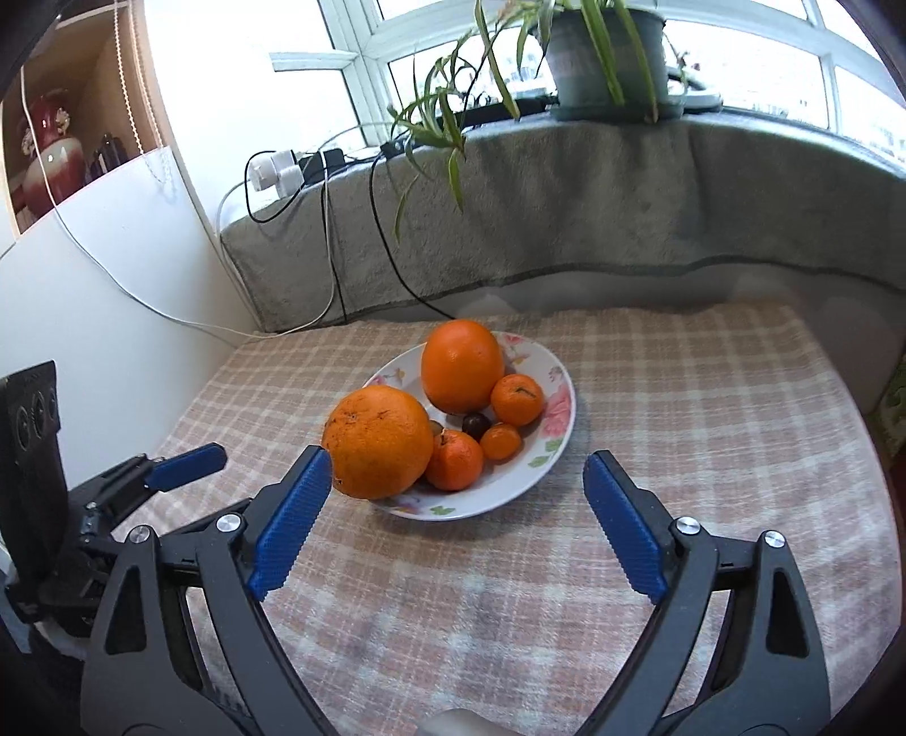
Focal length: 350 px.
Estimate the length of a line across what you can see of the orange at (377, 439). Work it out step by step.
Real size: about 6.6 cm
Edges: (362, 388), (393, 494)
Size in pixels = sqrt((393 - 362)^2 + (494 - 388)^2) = 110 px
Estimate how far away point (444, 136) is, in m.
0.228
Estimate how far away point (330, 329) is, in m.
0.467
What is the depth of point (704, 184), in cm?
23.4
